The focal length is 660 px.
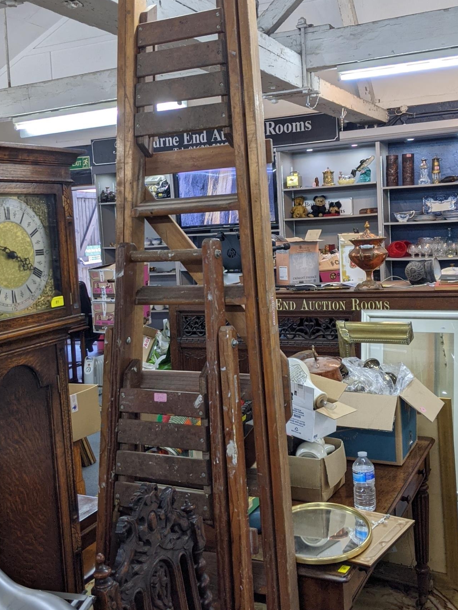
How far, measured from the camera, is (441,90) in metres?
7.24

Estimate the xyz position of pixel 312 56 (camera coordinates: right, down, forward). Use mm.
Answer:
(655, -1941, 5114)

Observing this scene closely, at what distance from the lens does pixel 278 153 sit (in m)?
7.77

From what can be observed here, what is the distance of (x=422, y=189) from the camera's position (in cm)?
762

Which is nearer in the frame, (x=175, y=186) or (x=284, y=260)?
(x=284, y=260)

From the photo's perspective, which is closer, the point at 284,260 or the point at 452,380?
the point at 452,380

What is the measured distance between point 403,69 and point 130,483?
447 cm

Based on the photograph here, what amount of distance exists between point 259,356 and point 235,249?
5787 mm

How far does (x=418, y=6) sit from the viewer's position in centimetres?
670

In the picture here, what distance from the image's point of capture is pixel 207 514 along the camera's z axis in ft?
5.53

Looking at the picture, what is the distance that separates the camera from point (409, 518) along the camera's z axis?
2.96 meters

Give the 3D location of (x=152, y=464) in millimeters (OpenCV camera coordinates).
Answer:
(-200, 416, 1743)

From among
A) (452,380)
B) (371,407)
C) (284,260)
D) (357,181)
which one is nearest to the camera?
(371,407)

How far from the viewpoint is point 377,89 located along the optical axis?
754 centimetres

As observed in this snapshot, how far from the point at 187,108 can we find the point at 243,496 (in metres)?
1.03

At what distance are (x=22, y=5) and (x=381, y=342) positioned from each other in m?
6.42

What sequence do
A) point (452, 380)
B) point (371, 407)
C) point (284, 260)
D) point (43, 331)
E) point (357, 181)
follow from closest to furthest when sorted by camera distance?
point (43, 331) → point (371, 407) → point (452, 380) → point (284, 260) → point (357, 181)

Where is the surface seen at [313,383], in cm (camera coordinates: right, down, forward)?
(33, 31, 261)

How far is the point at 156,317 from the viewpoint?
892 centimetres

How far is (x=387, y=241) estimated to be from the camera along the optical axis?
26.2ft

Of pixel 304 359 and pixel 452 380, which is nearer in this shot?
pixel 304 359

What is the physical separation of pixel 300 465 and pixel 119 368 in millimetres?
809

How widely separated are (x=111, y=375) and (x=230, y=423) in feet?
1.20
